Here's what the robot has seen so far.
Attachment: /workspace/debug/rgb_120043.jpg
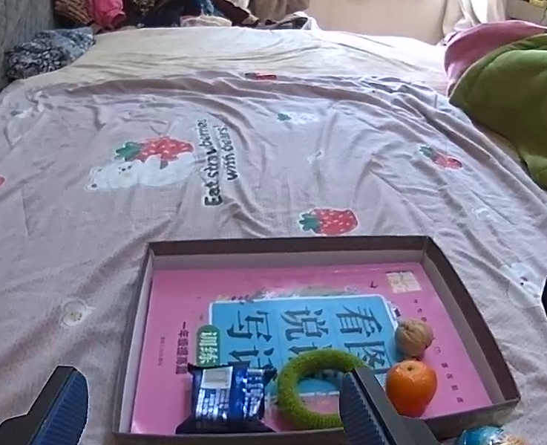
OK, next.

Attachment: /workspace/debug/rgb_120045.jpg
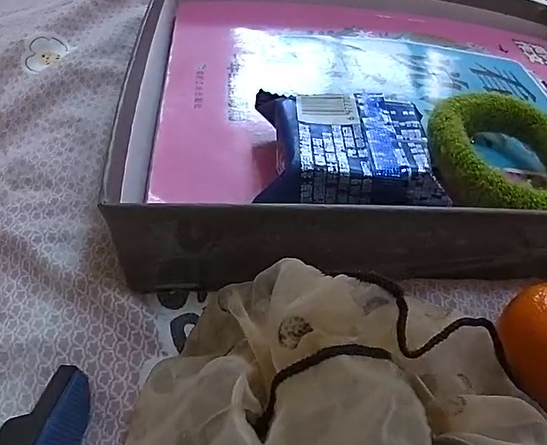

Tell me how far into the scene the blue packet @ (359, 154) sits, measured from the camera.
139 mm.

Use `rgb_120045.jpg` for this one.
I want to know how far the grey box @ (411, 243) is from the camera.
130 mm.

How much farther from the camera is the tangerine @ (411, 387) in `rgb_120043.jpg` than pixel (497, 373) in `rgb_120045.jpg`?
210 mm.

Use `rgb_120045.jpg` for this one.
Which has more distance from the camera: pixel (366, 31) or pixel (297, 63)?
Pixel (366, 31).

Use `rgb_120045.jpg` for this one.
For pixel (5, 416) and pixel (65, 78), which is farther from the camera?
Pixel (65, 78).

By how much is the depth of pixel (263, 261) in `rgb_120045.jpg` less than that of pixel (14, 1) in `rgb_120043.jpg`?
1053 mm.

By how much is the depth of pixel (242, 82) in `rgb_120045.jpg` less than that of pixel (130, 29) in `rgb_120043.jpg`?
1491 mm.

